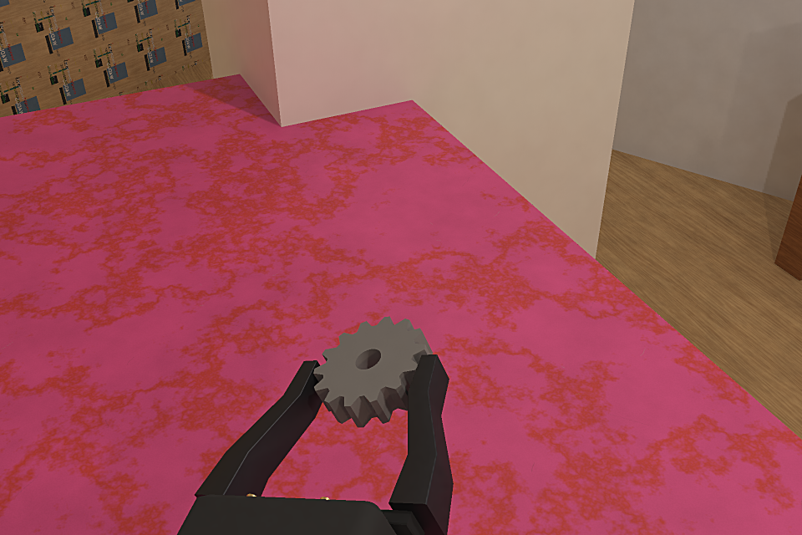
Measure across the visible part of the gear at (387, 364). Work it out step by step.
Physical span ~ 5.5 cm
Endpoints: (323, 402), (427, 341)
Span in pixels = sqrt((427 - 323)**2 + (402 - 341)**2) = 121 px
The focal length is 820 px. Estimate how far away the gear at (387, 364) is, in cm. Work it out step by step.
Distance from the camera = focal length * physical span / span in pixels = 820 * 5.5 / 121 = 37.3 cm
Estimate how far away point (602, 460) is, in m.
0.519
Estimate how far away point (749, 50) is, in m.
2.165
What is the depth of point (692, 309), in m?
1.908
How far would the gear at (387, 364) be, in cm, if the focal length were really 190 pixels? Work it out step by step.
Distance from the camera = focal length * physical span / span in pixels = 190 * 5.5 / 121 = 8.6 cm
